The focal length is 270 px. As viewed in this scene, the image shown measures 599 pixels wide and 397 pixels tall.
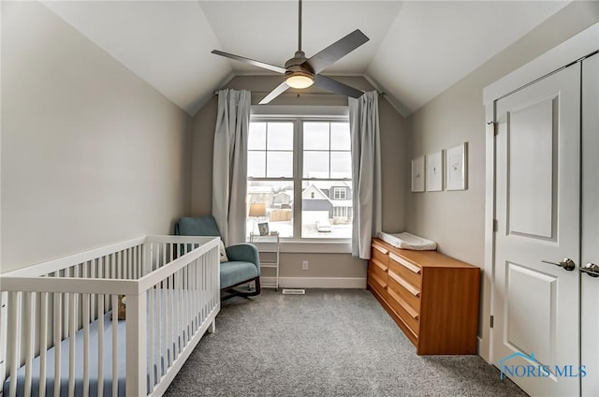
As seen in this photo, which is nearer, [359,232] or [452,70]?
[452,70]

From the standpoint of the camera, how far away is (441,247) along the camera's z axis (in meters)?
2.69

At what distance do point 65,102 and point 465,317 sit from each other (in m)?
3.16

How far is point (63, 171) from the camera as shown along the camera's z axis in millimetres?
1680

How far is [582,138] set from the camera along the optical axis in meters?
1.41

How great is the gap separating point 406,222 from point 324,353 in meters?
2.08

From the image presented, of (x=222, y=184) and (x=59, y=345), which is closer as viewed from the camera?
(x=59, y=345)

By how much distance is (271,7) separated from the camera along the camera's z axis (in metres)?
2.35

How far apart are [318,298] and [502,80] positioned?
2674mm

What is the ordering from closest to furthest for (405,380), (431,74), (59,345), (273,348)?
(59,345), (405,380), (273,348), (431,74)

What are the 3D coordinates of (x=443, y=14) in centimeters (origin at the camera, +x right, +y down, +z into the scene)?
(109, -140, 208)

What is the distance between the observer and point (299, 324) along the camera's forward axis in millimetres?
2586

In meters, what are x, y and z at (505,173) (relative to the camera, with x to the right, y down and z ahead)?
(1.41, -0.17, 1.88)

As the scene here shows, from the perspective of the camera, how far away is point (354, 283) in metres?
3.59

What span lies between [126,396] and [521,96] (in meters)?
2.72

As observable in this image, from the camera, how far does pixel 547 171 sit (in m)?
1.58

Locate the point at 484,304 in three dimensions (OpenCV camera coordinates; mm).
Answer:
(1413, 812, 2094)

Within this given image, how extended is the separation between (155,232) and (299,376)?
1939 millimetres

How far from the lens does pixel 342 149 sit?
3.72 metres

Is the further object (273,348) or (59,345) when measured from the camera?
(273,348)

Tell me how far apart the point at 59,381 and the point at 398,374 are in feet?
6.29

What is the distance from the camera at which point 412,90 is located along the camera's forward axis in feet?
10.0

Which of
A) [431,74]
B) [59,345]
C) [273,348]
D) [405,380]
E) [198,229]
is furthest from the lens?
[198,229]
